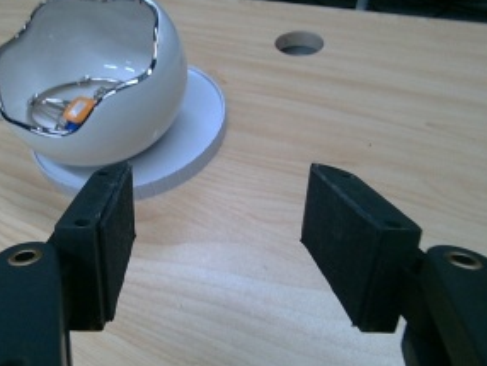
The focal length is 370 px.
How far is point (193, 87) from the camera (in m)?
0.334
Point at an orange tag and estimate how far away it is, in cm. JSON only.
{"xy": [72, 111], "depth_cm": 28.6}
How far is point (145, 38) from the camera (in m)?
0.283
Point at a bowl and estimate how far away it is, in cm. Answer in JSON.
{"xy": [89, 70], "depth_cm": 31.6}
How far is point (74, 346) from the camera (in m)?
0.210
